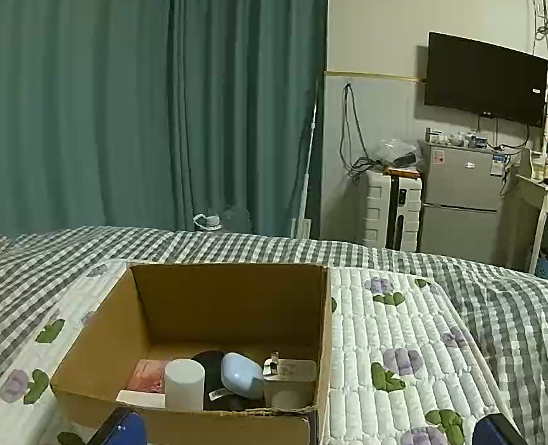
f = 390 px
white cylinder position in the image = x=185, y=385
